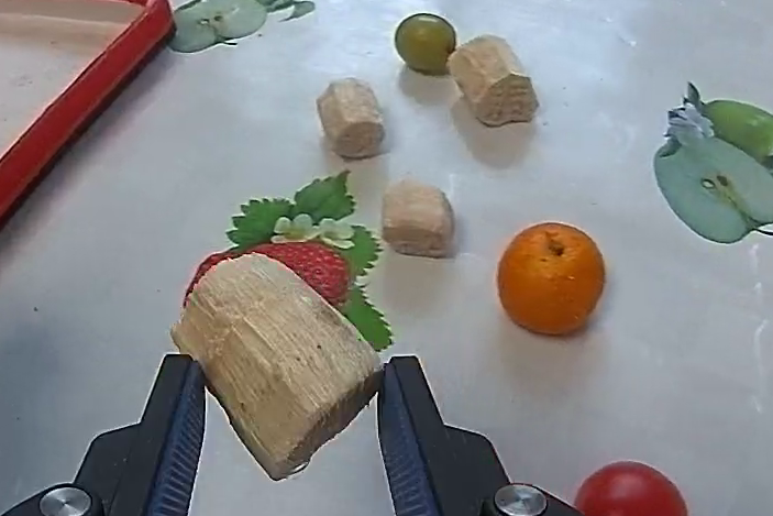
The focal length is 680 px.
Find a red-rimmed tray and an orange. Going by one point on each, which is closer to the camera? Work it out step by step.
Red-rimmed tray: at (88, 26), depth ~ 37.4 cm
Orange: at (552, 270), depth ~ 19.0 cm
Depths: 19.0 < 37.4
Closer to the camera: orange
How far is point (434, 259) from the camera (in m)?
0.232
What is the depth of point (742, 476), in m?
0.157
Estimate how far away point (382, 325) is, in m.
0.218
